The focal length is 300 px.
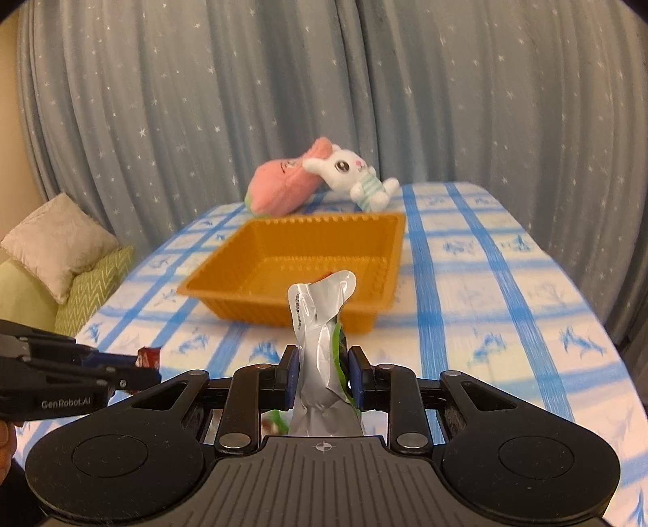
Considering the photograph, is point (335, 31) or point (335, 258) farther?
point (335, 31)

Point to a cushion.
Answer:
[53, 243]

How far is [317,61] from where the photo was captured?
2.044 ft

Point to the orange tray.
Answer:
(280, 295)

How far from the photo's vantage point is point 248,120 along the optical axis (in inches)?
30.91

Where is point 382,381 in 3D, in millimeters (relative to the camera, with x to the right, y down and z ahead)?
(20, 33, 95)

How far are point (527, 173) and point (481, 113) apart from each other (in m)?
0.22

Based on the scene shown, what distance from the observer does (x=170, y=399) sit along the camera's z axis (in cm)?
7.6

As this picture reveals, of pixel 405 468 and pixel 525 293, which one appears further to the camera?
pixel 525 293

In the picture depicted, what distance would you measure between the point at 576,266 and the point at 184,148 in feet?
4.84

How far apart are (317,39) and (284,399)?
32.14 inches

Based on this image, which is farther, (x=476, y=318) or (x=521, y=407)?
(x=476, y=318)

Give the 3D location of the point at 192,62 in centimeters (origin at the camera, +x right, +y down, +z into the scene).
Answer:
(-40.1, -67.0, 68.6)

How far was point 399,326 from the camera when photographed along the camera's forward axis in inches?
13.14

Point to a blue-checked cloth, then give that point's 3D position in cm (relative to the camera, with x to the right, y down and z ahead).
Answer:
(486, 283), at (21.9, 0.4, 36.5)

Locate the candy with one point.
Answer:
(148, 357)

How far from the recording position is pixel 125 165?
954 millimetres

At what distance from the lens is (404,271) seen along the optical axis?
0.42 metres

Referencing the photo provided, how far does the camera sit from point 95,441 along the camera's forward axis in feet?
0.15

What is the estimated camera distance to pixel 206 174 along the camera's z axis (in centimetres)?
91.1

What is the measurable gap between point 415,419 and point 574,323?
1.114 ft
